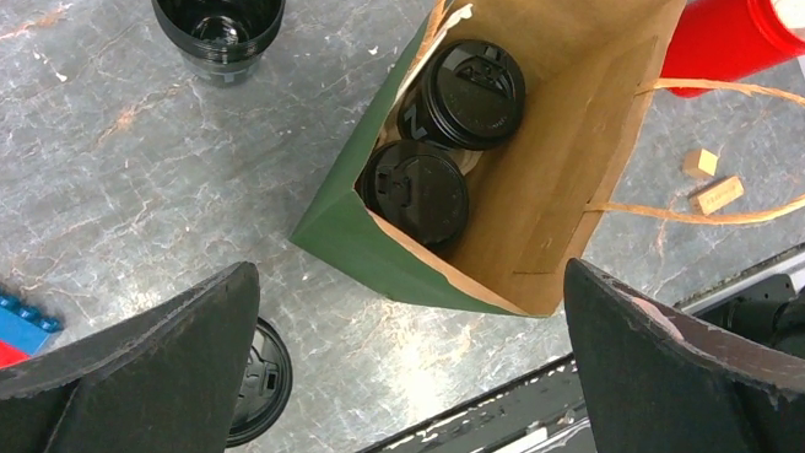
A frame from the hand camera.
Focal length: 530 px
Q: Estimate depth: the black lid seen at 477,89. (in cm) Roughly is fine.
A: 42 cm
Q: State the lateral offset of the black lid seen at 477,89 with respect to the gripper tips. (in cm) Roughly is fine.
A: 5 cm right
